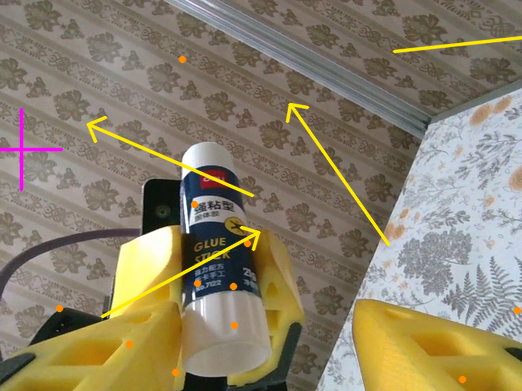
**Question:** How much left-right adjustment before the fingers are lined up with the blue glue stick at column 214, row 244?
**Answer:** 16 millimeters left.

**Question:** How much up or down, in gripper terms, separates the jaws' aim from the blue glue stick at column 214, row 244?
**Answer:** 16 millimeters up.

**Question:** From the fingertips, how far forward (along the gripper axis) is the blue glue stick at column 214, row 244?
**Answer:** Approx. 14 millimeters.

